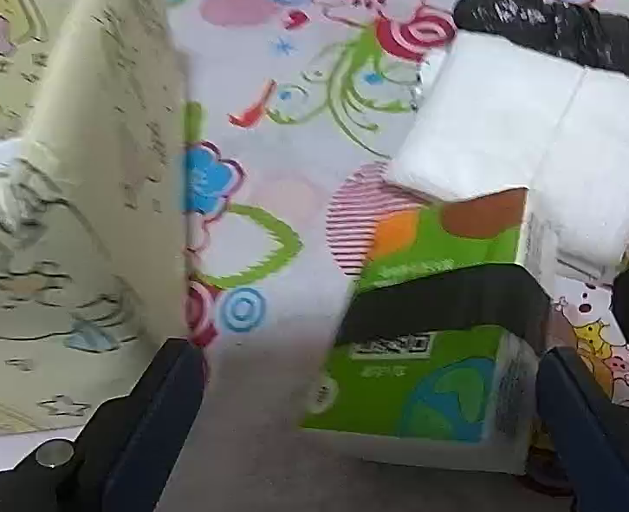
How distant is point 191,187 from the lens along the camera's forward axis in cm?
20.7

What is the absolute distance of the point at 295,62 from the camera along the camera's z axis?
250 mm

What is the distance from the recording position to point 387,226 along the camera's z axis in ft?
0.513

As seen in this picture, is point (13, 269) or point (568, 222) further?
point (568, 222)

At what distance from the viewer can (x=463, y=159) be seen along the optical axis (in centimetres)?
17.2

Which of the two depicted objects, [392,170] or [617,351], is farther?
[392,170]

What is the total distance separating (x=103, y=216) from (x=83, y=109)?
2.2 cm

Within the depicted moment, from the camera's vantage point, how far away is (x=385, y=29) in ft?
0.854

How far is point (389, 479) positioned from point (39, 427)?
10.4 cm

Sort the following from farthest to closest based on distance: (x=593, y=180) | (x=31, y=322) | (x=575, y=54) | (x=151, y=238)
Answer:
(x=575, y=54), (x=593, y=180), (x=151, y=238), (x=31, y=322)

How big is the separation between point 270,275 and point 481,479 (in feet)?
0.307

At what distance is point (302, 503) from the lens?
5.33 inches

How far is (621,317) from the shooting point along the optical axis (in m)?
0.093

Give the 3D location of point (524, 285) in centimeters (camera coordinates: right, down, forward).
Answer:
(5.0, 0.8, 12.0)

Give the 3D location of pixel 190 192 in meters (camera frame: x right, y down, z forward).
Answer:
(-0.049, -0.024, 0.206)

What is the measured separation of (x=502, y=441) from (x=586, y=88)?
127 millimetres

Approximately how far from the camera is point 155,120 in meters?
0.158
